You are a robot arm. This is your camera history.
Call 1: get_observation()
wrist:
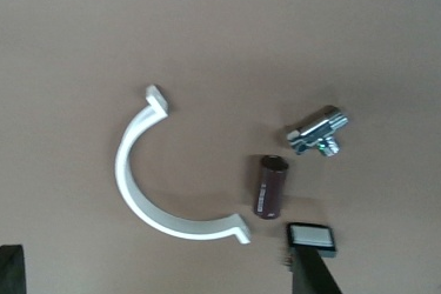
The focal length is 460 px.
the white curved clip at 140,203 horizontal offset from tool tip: 1.6 inches to the left
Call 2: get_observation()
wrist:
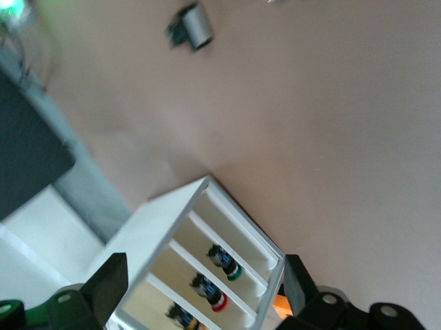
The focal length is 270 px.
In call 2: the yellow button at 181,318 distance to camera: 18.1 inches
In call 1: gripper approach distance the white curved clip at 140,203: 12.5 inches
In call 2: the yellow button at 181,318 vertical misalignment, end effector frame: 8.8 inches down
